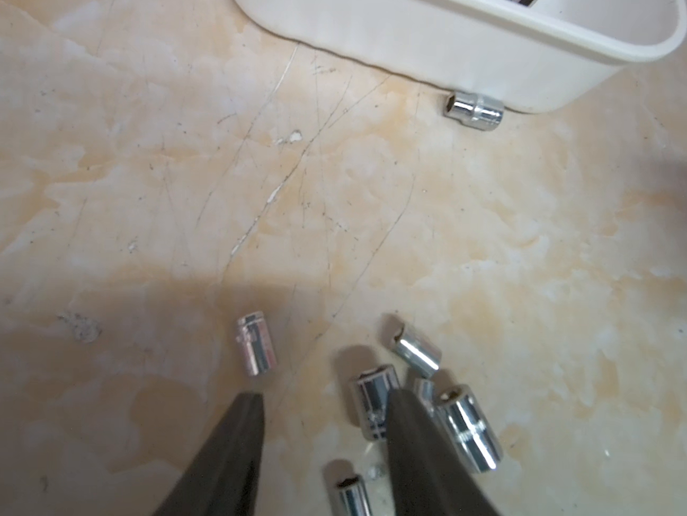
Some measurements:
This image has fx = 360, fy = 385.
Need to know: does aligning with the chrome socket located at x=474, y=110 require a leftward move of the jaws?
no

Please say distance from gripper finger tip until the small shiny socket located at x=252, y=326. Answer in centimetres. A rough figure will do.
around 5 cm

How far must you still advance to be level with the chrome socket located at x=474, y=110, in centimetres? A rough figure will do.
around 14 cm

